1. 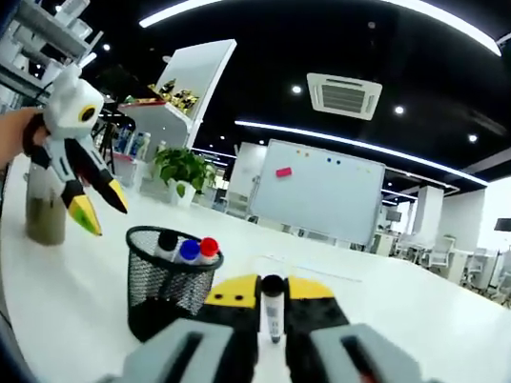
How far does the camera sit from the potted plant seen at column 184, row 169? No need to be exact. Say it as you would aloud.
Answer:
ninety-three centimetres
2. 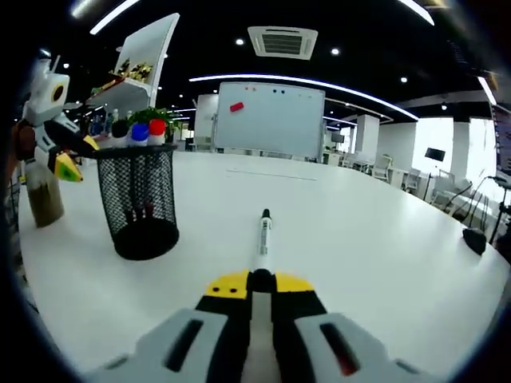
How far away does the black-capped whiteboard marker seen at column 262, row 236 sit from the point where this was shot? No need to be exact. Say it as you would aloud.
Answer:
sixteen centimetres
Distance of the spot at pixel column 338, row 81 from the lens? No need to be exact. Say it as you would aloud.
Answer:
three hundred twenty-nine centimetres
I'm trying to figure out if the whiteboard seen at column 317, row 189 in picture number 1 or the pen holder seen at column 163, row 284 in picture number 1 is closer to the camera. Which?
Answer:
the pen holder
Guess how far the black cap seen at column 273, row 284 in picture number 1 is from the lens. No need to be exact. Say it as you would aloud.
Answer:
twelve centimetres
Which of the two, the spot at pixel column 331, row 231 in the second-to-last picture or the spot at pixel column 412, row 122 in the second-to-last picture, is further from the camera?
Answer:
the spot at pixel column 412, row 122 in the second-to-last picture
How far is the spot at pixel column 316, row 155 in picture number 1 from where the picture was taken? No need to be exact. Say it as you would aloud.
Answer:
one hundred thirty-eight centimetres
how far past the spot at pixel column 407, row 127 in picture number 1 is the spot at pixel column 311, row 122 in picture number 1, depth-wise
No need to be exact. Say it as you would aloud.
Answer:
one hundred twenty-three centimetres
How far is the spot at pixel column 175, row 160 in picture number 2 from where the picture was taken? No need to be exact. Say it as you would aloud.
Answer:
sixty-eight centimetres
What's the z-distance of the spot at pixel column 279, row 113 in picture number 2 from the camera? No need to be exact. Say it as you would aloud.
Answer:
one hundred twenty-six centimetres
